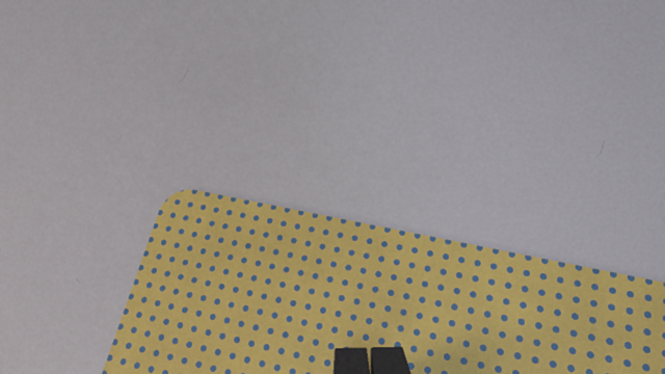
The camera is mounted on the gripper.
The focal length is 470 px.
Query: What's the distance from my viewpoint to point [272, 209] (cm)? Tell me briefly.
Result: The camera is 27.2 centimetres from point [272, 209].
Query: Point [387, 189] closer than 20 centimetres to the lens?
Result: No.
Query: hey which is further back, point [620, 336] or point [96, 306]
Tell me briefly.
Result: Point [96, 306], I'd say.
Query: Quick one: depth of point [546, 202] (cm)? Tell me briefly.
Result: Roughly 25.6 centimetres from the viewpoint.
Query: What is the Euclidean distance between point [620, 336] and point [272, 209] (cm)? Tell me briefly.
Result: Best guess: 19.2 centimetres.
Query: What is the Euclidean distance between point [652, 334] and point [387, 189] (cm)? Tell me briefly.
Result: approx 14.9 centimetres
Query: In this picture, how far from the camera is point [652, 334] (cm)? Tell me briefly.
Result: Around 22.9 centimetres.
